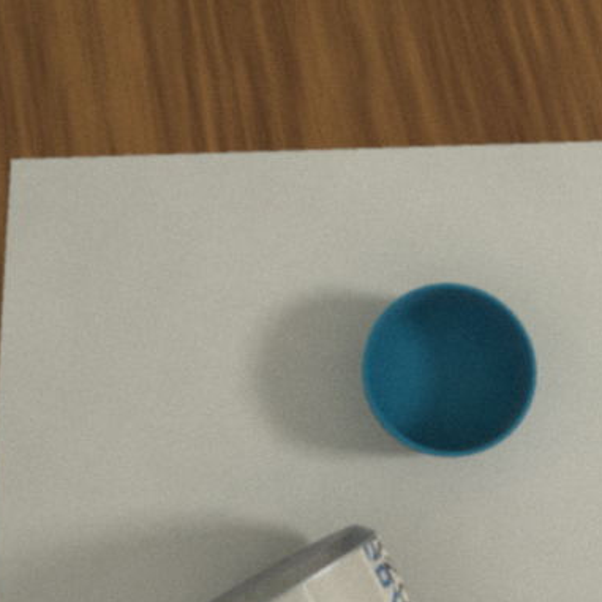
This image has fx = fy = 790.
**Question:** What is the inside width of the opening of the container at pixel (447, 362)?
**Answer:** roughly 5 cm

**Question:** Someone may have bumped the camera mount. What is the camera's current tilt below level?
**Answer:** roughly 77 degrees

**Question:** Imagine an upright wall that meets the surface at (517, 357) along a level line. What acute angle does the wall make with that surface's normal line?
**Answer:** roughly 85 degrees

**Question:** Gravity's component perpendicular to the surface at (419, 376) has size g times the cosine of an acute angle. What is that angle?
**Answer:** roughly 0 degrees

